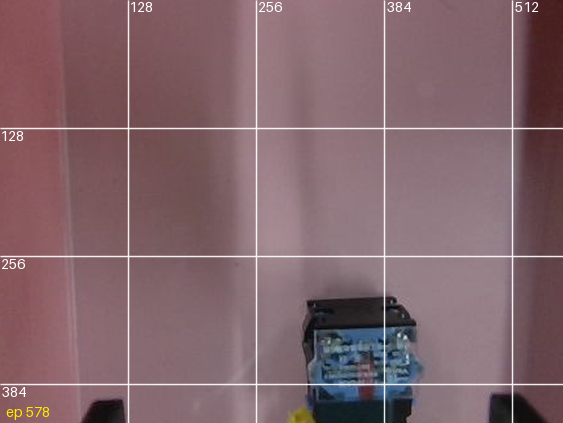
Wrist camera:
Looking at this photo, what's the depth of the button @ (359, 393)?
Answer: approximately 18.8 cm
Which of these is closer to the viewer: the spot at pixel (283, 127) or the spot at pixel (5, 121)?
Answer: the spot at pixel (5, 121)
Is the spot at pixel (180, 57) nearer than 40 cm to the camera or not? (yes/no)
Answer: yes
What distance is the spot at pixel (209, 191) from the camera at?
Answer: approximately 20.4 cm
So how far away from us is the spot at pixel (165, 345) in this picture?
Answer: approximately 21.5 cm
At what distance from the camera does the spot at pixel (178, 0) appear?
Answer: approximately 19.0 cm
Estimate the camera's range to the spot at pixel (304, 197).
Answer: approximately 20.6 cm
